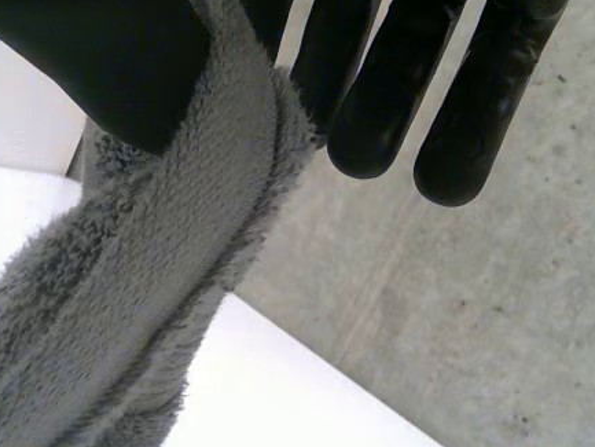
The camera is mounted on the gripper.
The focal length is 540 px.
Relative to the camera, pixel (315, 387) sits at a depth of 24.6 inches.
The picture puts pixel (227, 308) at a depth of 28.0 inches.
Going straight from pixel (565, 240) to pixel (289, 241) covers 13.1 inches.
